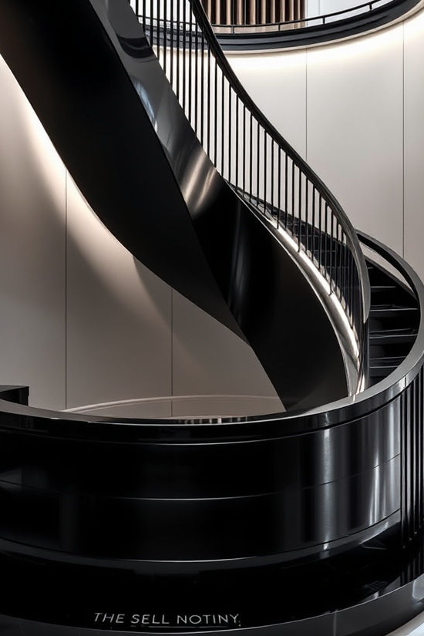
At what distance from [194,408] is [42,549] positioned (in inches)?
171

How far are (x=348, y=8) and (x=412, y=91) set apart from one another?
1588 millimetres

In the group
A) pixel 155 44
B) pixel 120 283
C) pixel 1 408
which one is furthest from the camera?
pixel 120 283

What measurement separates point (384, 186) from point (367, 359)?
2.73 meters

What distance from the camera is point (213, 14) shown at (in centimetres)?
788

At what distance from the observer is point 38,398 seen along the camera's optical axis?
651cm

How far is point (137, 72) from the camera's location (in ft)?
12.9

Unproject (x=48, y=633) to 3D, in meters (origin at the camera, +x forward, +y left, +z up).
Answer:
(2.81, 0.61, -1.16)

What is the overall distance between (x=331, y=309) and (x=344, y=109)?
270cm

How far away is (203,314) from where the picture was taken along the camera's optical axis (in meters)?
7.35

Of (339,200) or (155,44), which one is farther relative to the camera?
(339,200)

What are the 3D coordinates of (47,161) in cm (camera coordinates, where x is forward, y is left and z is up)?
(644, 145, 138)

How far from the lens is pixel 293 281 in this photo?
4964 millimetres

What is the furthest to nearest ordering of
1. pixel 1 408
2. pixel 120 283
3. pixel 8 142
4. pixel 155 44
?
1. pixel 120 283
2. pixel 8 142
3. pixel 155 44
4. pixel 1 408

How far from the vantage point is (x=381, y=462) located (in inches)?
137

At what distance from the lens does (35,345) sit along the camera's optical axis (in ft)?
20.9

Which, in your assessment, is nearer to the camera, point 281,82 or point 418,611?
point 418,611

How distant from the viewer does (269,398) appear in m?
7.29

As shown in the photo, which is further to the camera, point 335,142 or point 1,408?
point 335,142

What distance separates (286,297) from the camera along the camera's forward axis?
5.11 m

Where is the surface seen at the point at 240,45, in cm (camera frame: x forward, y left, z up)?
(724, -28, 272)

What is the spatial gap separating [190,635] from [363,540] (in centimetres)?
102

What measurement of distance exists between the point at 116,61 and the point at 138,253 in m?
2.16
